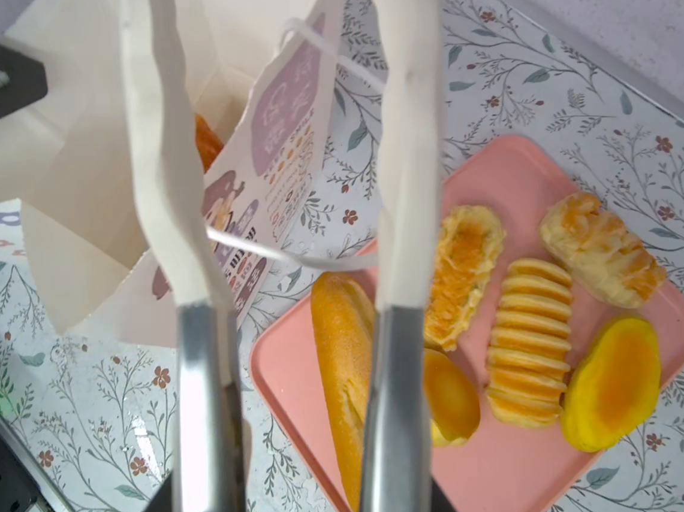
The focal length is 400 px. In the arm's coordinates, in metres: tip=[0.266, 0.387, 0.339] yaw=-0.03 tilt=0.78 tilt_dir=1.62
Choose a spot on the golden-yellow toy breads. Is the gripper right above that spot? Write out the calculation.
Golden-yellow toy breads: pixel (530, 342)
Where the gripper would land: (320, 391)
Offset right in the image ~ 0.189 m
Offset up in the image ~ 0.041 m
Image right, in the arm's axes = (cos(yaw), sin(yaw)) = (cos(-0.03), sin(-0.03)) = (1.000, -0.030)
Image up, in the arm's axes = (-sin(yaw), cos(yaw)) = (0.030, 1.000)
Move = offset right * image right + offset up * image up = 0.189 * (1.000, -0.030) + 0.041 * (0.030, 1.000) = (0.190, 0.035) m
Target = tip + move = (0.266, 0.387) + (0.190, 0.035) = (0.456, 0.422) m
Length of the move = sqrt(0.190**2 + 0.035**2) = 0.193 m
Lined up (within 0.02 m)? 0.193 >= 0.02, so no
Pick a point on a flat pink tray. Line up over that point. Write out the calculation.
Flat pink tray: pixel (507, 480)
Where the gripper would land: (320, 391)
Offset right in the image ~ 0.169 m
Offset up in the image ~ -0.072 m
Image right, in the arm's axes = (cos(yaw), sin(yaw)) = (cos(-0.03), sin(-0.03)) = (1.000, -0.030)
Image up, in the arm's axes = (-sin(yaw), cos(yaw)) = (0.030, 1.000)
Move = offset right * image right + offset up * image up = 0.169 * (1.000, -0.030) + (-0.072) * (0.030, 1.000) = (0.167, -0.077) m
Target = tip + move = (0.266, 0.387) + (0.167, -0.077) = (0.433, 0.310) m
Length of the move = sqrt(0.167**2 + (-0.077)**2) = 0.184 m
Lined up to begin with (within 0.02 m)? 0.184 >= 0.02, so no
